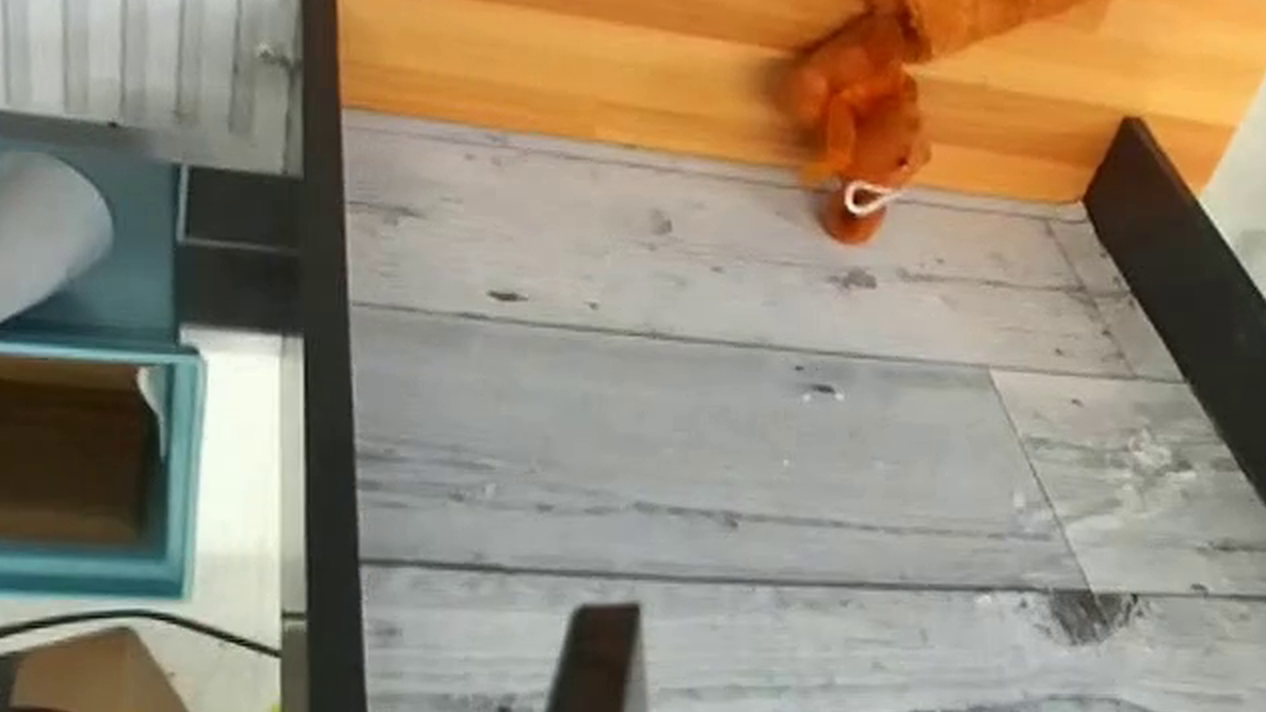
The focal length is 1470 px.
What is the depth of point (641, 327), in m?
0.505
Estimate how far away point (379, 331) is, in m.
0.464
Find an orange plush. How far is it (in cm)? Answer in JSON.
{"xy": [857, 101], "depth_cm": 56.1}
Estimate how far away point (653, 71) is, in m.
0.555
